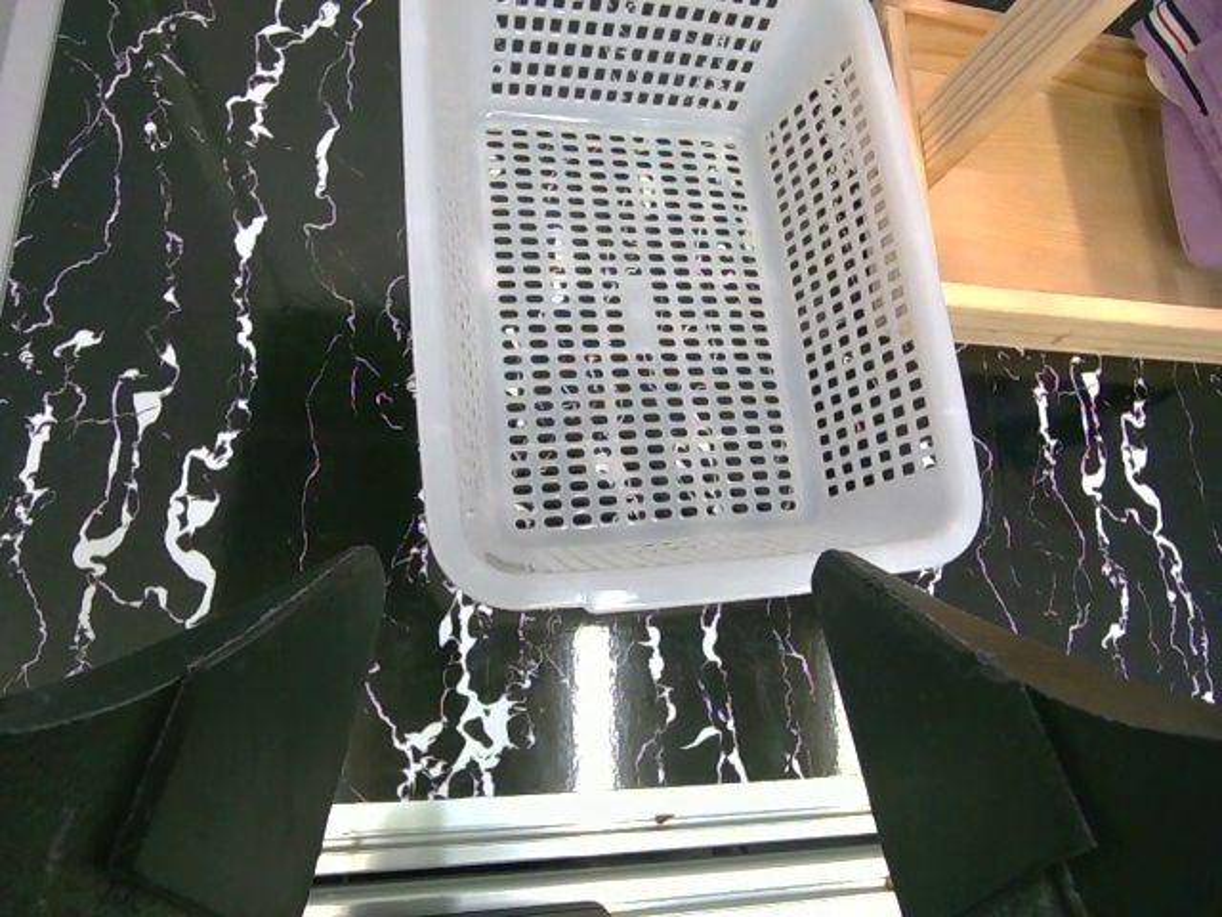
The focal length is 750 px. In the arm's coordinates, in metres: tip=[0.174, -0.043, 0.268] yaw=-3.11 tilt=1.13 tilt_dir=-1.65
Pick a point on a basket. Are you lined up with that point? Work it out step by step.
Basket: pixel (690, 386)
Where the gripper would land if lowered vertically: (515, 609)
Gap right in the picture ≈ 0.113 m
Gap up in the picture ≈ 0.142 m
Picture right, in the arm's axes = (cos(yaw), sin(yaw)) = (cos(-3.11), sin(-3.11)) = (-1.000, -0.032)
Picture up, in the arm's axes = (-sin(yaw), cos(yaw)) = (0.032, -1.000)
Move = gap right * picture right + gap up * picture up = 0.113 * (-1.000, -0.032) + 0.142 * (0.032, -1.000) = (-0.108, -0.146) m
Target = tip + move = (0.174, -0.043) + (-0.108, -0.146) = (0.066, -0.189) m
Distance to move = sqrt((-0.108)^2 + (-0.146)^2) = 0.182 m
Lined up (within 0.02 m)? 0.182 >= 0.02, so no
